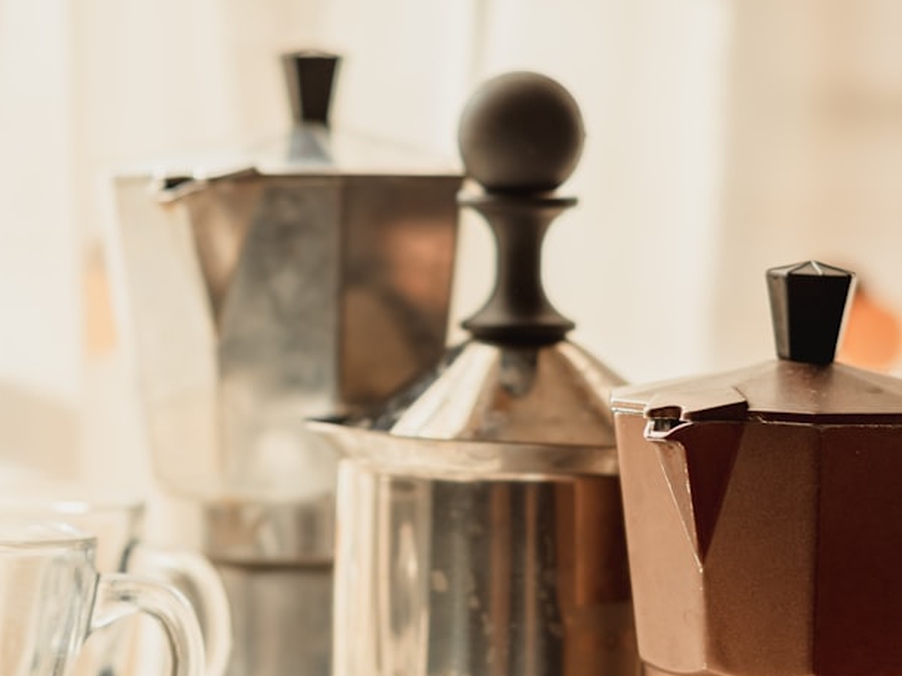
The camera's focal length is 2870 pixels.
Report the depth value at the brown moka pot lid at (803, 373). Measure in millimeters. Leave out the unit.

623

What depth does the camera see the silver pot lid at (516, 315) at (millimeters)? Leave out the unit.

686

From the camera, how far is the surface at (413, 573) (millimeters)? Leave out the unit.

679

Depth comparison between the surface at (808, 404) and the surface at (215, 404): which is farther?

surface at (215, 404)

